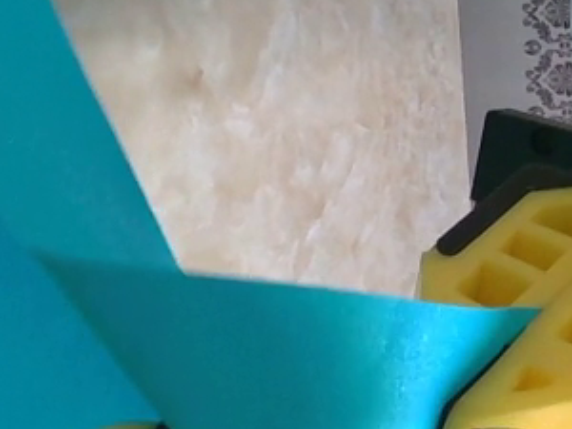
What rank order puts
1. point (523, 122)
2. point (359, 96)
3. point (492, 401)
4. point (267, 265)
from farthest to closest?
point (359, 96) > point (267, 265) > point (523, 122) > point (492, 401)

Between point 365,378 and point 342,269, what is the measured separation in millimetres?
309

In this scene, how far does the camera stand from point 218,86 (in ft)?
0.97

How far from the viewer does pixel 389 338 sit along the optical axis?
0.10 m

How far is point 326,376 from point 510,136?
0.351ft

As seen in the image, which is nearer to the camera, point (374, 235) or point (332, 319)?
point (332, 319)

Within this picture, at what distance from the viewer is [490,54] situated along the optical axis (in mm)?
678

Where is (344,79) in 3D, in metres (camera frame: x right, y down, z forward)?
(0.032, -0.074, 0.404)

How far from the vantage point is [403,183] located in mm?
488

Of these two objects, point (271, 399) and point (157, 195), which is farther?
point (157, 195)

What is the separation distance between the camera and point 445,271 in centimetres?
13.1

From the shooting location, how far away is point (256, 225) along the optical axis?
1.064ft

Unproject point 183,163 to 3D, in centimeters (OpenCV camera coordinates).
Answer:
(-3.7, -1.9, 27.8)

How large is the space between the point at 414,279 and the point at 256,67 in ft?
0.78

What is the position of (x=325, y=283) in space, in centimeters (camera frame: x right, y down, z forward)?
(2.0, 3.5, 38.7)

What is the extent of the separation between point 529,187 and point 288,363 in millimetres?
80

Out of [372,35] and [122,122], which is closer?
[122,122]

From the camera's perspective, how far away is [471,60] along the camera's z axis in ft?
2.25

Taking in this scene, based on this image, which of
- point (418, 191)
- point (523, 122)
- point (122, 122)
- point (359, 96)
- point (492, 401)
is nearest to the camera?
point (492, 401)

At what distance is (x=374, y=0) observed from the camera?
0.44 metres

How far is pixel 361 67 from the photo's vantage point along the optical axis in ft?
1.40

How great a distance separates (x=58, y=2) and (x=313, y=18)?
0.17 m

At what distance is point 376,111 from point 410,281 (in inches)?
4.89
